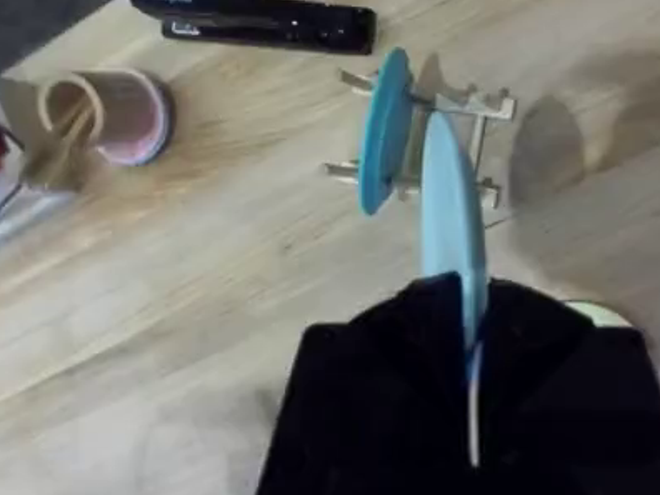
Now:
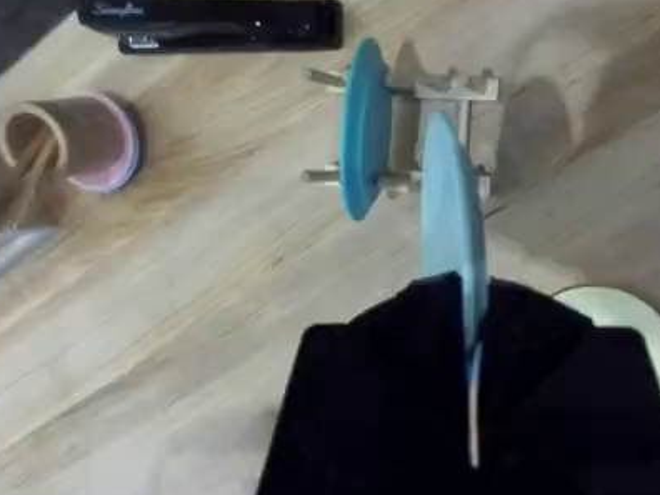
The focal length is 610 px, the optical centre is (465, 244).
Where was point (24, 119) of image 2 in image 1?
[65, 87]
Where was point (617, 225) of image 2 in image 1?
[611, 248]
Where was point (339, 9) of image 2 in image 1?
[372, 18]
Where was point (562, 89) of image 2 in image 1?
[572, 115]
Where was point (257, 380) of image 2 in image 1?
[253, 360]
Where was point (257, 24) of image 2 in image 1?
[294, 23]
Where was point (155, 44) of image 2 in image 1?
[197, 31]
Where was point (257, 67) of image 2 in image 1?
[289, 63]
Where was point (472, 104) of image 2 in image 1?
[487, 119]
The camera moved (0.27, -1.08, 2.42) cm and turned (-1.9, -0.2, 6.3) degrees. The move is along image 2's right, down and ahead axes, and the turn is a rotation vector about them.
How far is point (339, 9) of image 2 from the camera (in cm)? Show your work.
In image 1: (372, 18)
Lens distortion: small
Corrected for the turn = (372, 18) rotated by (1.9, 0.2, -6.3) degrees = (347, 7)
Disparity in x = 347 - 339 = 8 px, too small to triangulate
Depth ≈ 44.1 cm
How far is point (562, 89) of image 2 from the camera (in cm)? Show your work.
In image 1: (572, 115)
Lens distortion: small
Corrected for the turn = (572, 115) rotated by (1.9, 0.2, -6.3) degrees = (559, 82)
Disparity in y = 82 - 89 = -7 px, too small to triangulate
Depth ≈ 42.2 cm
